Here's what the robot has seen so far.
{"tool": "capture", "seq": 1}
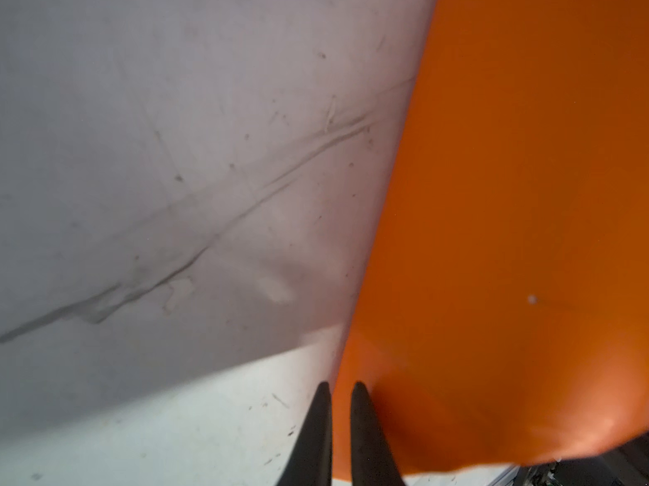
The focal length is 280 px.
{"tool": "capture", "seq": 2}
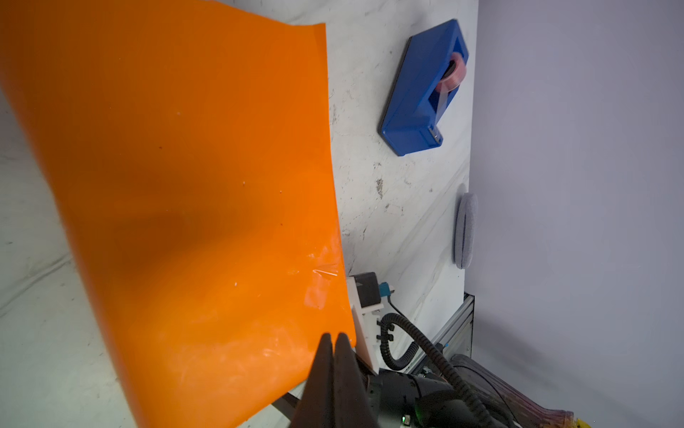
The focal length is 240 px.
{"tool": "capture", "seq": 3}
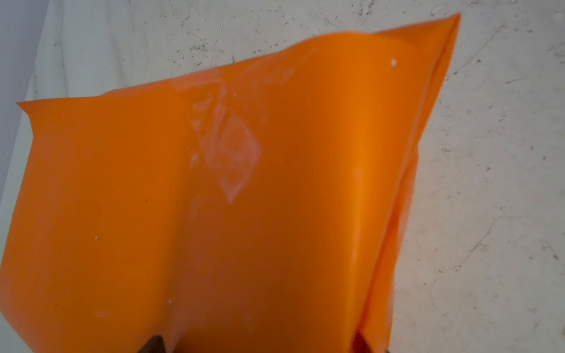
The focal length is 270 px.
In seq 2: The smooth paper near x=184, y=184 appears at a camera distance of 12cm.
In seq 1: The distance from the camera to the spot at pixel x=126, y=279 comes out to 8cm.
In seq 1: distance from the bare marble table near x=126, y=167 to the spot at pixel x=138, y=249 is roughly 2cm
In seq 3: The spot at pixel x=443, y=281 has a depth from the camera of 13cm.
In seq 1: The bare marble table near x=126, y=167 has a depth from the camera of 7cm.
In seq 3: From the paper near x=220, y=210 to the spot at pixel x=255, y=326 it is 3cm.
